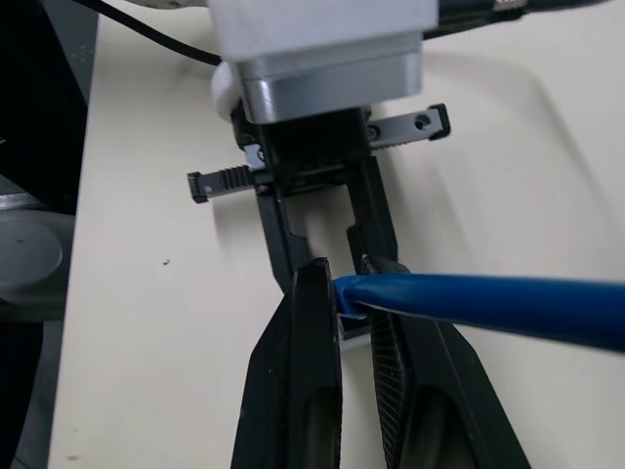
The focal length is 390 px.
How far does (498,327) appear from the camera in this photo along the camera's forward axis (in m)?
0.047

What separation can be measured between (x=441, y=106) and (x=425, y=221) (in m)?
0.059

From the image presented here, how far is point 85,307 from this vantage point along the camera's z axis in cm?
17.5

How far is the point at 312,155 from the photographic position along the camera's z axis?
0.134 metres

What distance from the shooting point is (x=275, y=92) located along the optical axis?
84 mm

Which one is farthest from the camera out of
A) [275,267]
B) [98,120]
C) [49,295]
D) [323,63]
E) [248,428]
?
[49,295]

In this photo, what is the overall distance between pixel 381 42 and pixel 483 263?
0.136 m

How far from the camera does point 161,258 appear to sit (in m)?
0.181

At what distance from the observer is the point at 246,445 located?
55 mm

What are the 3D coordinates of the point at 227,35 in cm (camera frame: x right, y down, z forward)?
(-1.6, -3.9, 7.5)

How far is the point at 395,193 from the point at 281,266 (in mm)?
83

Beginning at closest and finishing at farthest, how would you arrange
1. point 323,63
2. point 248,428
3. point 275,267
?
1. point 248,428
2. point 323,63
3. point 275,267

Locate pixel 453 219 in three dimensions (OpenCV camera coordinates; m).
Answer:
(0.073, -0.007, 0.192)

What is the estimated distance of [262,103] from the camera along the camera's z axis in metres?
0.085

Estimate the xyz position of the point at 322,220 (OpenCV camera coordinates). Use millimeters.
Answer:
(7, -6, 186)

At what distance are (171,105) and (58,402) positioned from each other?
15.3 cm

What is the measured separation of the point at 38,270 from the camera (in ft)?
1.026

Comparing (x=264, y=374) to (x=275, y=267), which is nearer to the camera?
(x=264, y=374)

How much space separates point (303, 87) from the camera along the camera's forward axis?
0.084m

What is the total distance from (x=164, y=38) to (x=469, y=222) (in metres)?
0.195

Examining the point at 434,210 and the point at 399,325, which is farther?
the point at 434,210

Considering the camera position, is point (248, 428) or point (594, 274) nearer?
point (248, 428)
